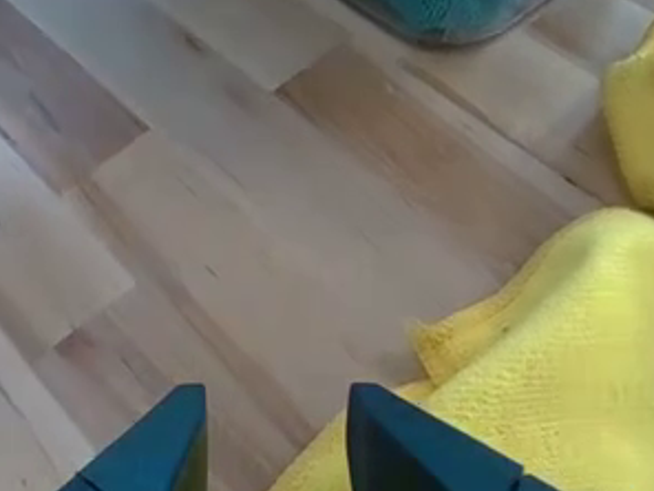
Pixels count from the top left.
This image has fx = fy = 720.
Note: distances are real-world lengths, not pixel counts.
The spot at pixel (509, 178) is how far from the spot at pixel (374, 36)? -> ~8.2 centimetres
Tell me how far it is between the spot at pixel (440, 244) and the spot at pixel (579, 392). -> ~7.0 centimetres
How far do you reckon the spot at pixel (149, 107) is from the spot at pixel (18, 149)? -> ~5.2 centimetres
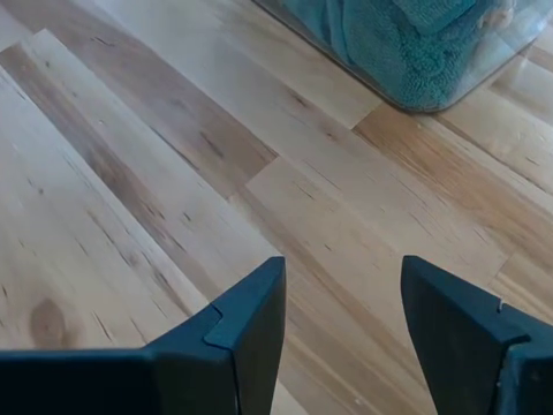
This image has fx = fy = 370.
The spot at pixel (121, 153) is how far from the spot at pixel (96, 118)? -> ~3.9 centimetres
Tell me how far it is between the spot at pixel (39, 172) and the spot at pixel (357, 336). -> ~21.7 centimetres
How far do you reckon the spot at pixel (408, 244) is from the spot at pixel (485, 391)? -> ~14.0 centimetres
